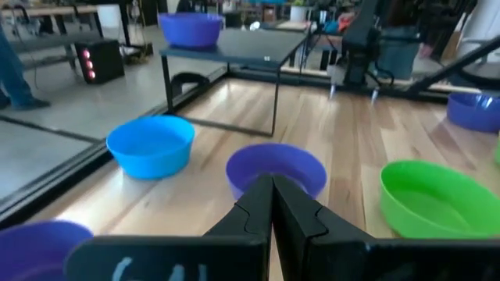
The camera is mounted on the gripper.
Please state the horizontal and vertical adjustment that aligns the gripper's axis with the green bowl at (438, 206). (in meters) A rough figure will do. 0.22 m to the right / 0.12 m down
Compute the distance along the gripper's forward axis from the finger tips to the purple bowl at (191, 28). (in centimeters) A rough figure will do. about 36 cm
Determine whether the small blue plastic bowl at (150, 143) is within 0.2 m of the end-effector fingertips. no
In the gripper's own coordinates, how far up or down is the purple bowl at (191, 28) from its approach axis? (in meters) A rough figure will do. 0.09 m up
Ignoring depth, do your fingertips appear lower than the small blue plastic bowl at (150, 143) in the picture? yes
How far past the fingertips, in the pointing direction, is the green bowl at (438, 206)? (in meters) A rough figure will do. about 0.17 m
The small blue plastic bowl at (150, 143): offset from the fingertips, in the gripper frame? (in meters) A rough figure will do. 0.17 m to the left / 0.08 m down / 0.28 m forward
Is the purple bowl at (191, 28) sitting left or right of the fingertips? left
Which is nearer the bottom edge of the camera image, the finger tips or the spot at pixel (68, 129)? the finger tips
